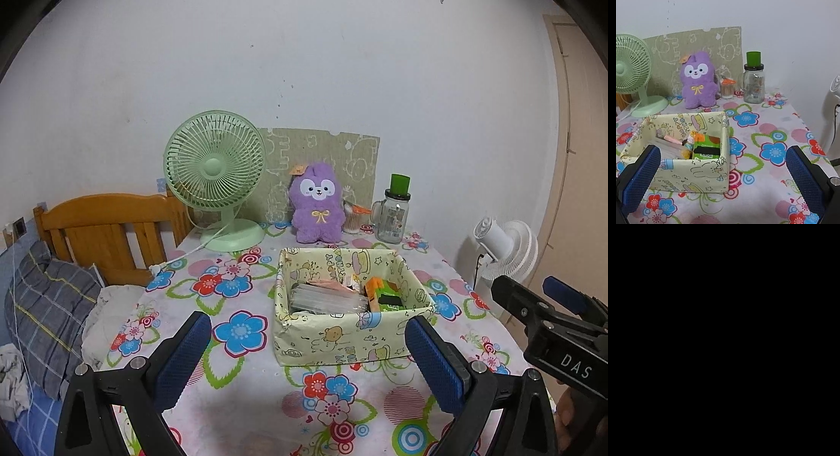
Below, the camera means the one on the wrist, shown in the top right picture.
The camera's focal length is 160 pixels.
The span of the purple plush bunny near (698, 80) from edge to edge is 4.8 inches.
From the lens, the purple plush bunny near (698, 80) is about 22.7 inches away.
